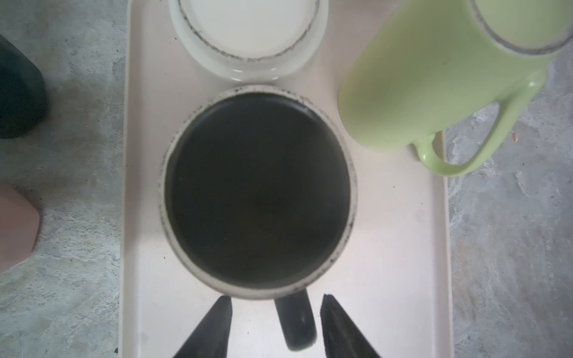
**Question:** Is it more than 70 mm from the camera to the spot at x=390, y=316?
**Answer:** yes

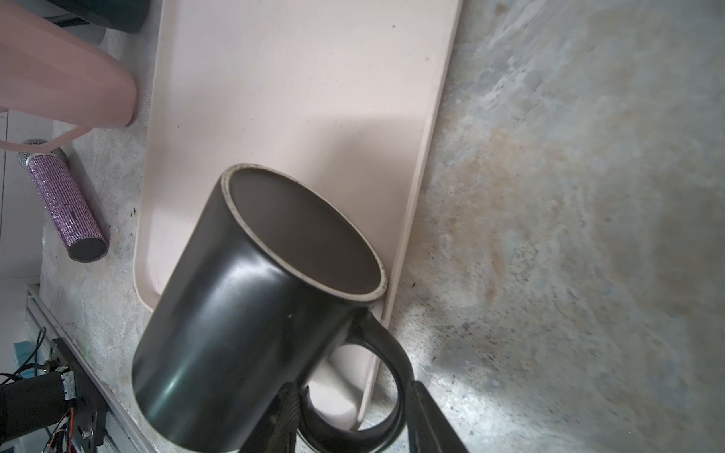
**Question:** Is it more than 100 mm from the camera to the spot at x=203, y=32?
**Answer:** yes

